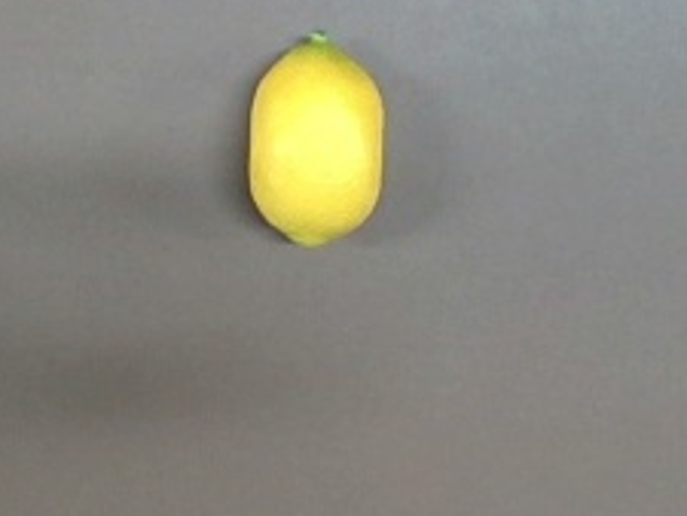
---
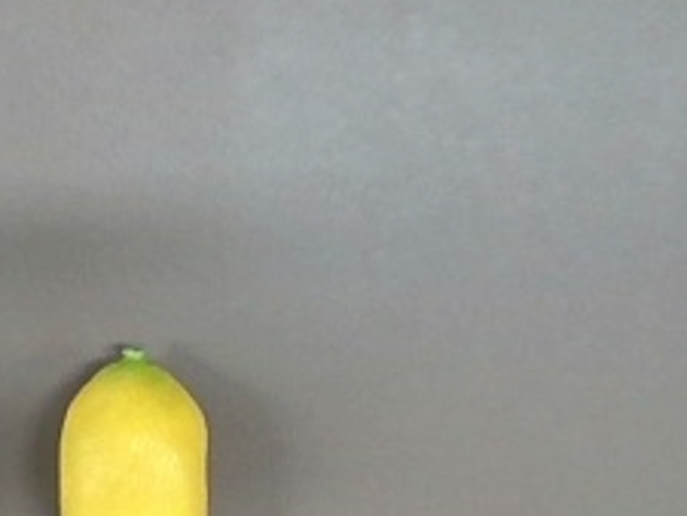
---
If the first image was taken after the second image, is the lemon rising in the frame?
yes

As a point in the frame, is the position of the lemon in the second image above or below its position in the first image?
below

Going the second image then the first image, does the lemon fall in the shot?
no

